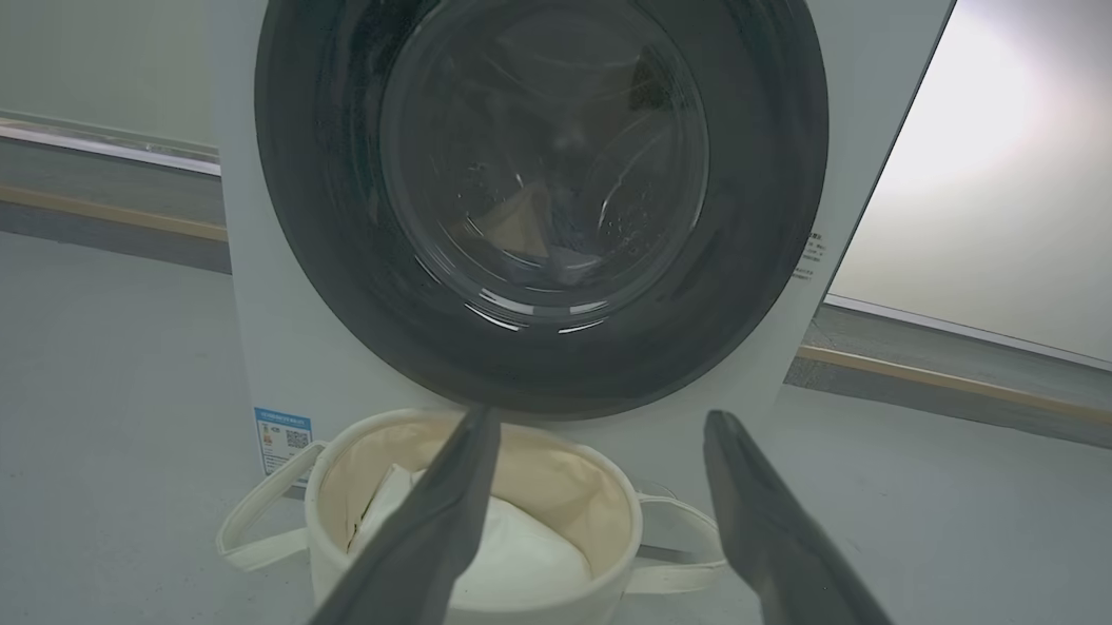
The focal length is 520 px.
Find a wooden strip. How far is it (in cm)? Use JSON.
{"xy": [62, 203], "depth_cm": 111.2}
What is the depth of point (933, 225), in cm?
150.9
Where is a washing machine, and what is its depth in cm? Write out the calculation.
Location: (474, 114)
Edges: (231, 252), (841, 252)
Apparent span = 841 - 231 = 610 px
True span ≈ 60.0 cm
Depth = focal length × true span / apparent span = 520 × 60.0 / 610 = 51.1 cm
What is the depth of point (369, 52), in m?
0.417
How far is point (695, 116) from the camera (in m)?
0.453
